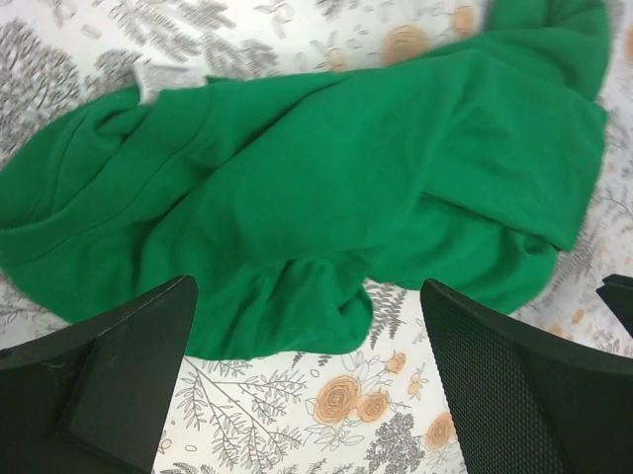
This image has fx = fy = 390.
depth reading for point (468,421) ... 4.2 inches.
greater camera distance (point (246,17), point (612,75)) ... Point (612,75).
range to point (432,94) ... 7.7 inches.
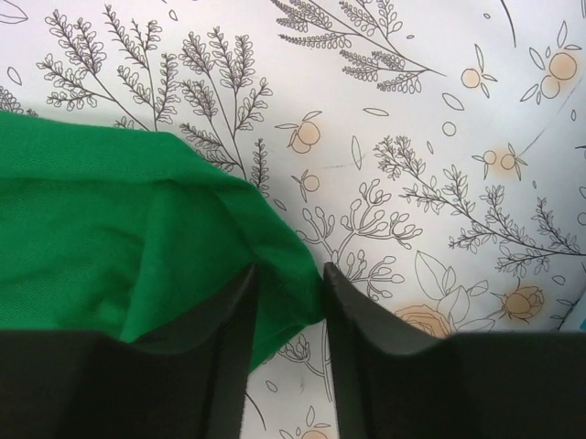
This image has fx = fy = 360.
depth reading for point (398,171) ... 6.1 inches.
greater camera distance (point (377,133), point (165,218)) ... Point (377,133).
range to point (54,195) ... 5.3 inches.
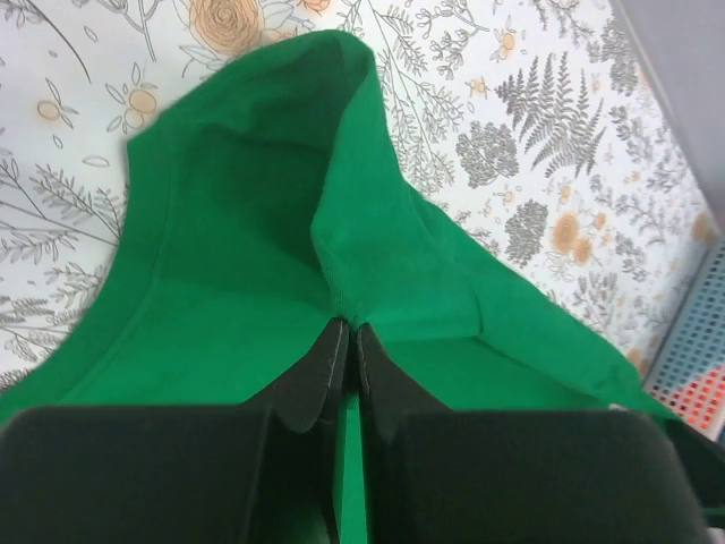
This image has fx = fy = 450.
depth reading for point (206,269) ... 10.3 inches.
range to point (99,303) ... 9.4 inches.
